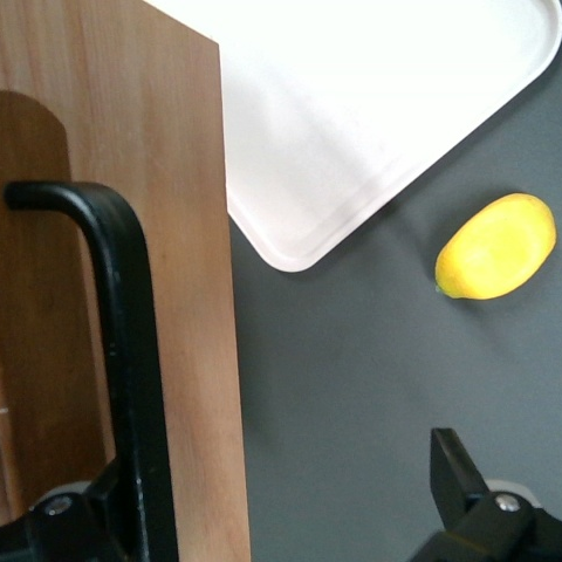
(1) how far the lemon at x=499, y=248 from gripper fingers
(Unit: m) No need to be exact.
Solution: 0.19
(2) How far to the side of the end effector does the tray at x=348, y=94 lie? (Unit: m) No need to be exact.
Solution: right by 0.03
(3) What is the remaining forward travel for the fingers to reach the tray at x=348, y=94? (Unit: m) No need to be exact.
Solution: 0.20
(4) In the end effector frame, what up/down move lines me up with the tray at x=348, y=94? (Unit: m) No need to be exact.
Solution: up by 0.17
